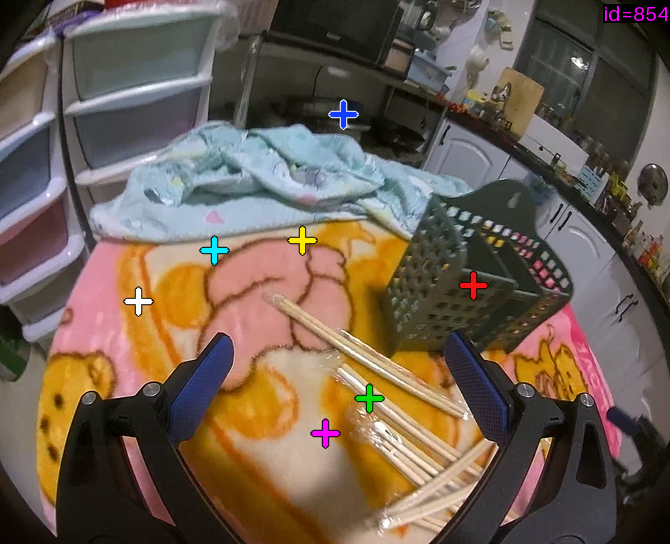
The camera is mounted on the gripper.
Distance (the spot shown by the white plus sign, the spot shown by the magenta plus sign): 7.4 inches.
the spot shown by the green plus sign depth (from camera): 7.0 inches.
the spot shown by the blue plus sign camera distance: 33.9 inches.
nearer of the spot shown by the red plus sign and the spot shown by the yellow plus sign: The spot shown by the red plus sign.
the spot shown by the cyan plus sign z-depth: 9.5 inches.
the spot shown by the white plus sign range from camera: 7.0 inches.
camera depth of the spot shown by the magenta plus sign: 6.0 inches.
